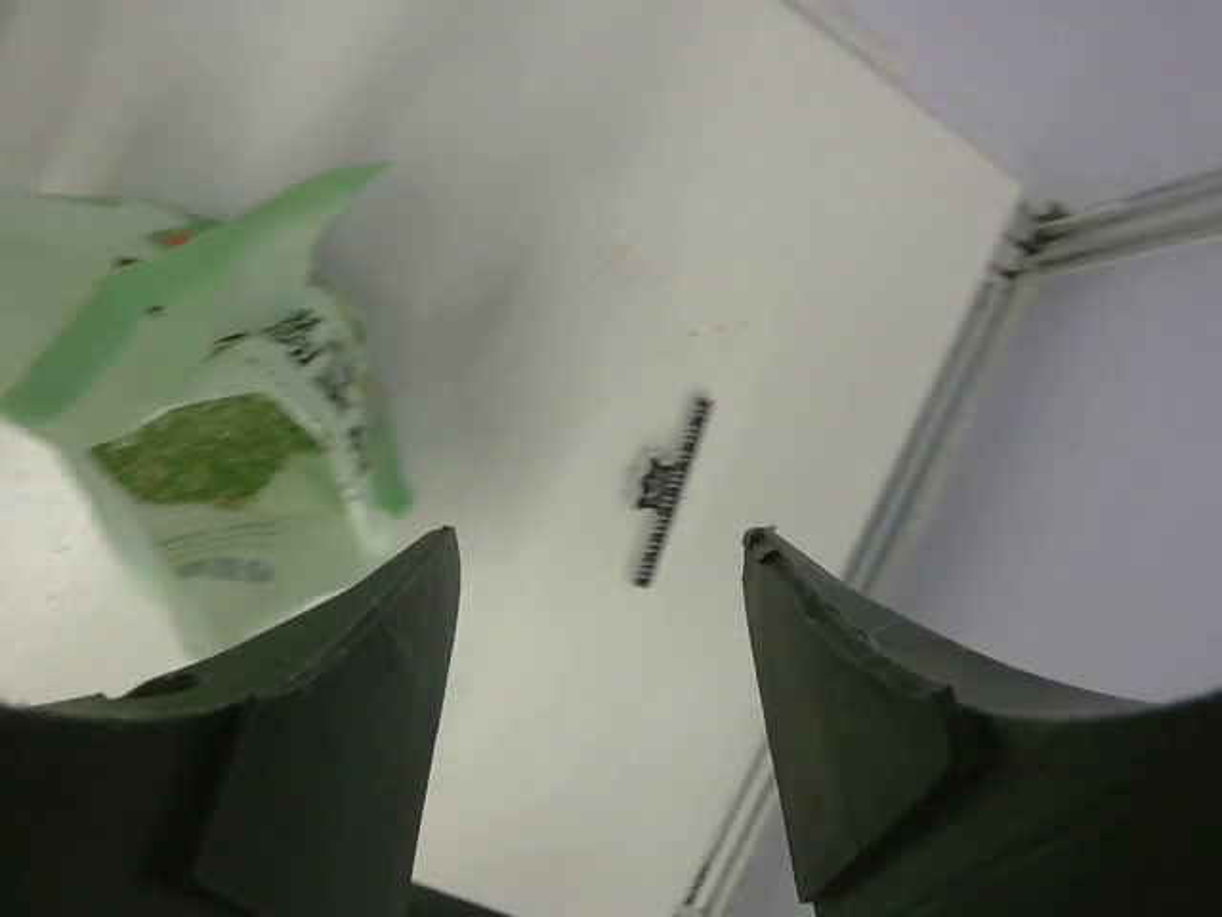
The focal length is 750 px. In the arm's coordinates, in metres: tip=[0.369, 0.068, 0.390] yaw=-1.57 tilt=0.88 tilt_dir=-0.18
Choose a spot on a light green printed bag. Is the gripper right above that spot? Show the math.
Light green printed bag: at (180, 358)
Spot straight below the gripper: (484, 471)
Error right in the picture ≈ -0.116 m
Error up in the picture ≈ 0.048 m
Picture right, in the arm's axes = (cos(yaw), sin(yaw)) = (cos(-1.57), sin(-1.57)) = (0.001, -1.000)
Picture up, in the arm's axes = (-sin(yaw), cos(yaw)) = (1.000, 0.001)
Move = error right · picture right + error up · picture up = -0.116 · (0.001, -1.000) + 0.048 · (1.000, 0.001) = (0.048, 0.116) m
Goal = tip + move = (0.369, 0.068) + (0.048, 0.116) = (0.417, 0.184) m
Length of the move = √(0.048² + 0.116²) = 0.126 m
Lined up (within 0.02 m)? 0.126 ≥ 0.02, so no
